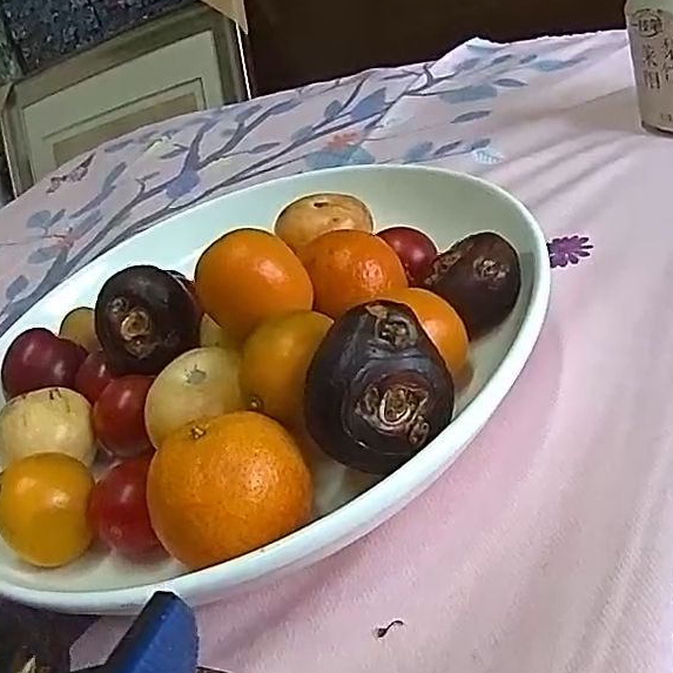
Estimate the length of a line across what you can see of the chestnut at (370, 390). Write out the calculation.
Actual span ≈ 4.1 cm
Edge pixels: (312, 439), (430, 340)
Span in pixels = √((430 - 312)² + (439 - 340)²) = 154 px
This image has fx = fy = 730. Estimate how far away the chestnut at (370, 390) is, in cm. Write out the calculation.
Depth = focal length × actual span / span in pixels = 730 × 4.1 / 154 = 19.4 cm
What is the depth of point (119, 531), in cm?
19.8
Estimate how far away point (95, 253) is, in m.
0.451
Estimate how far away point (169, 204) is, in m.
0.479
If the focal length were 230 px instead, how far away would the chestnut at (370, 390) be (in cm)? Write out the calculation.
Depth = focal length × actual span / span in pixels = 230 × 4.1 / 154 = 6.1 cm
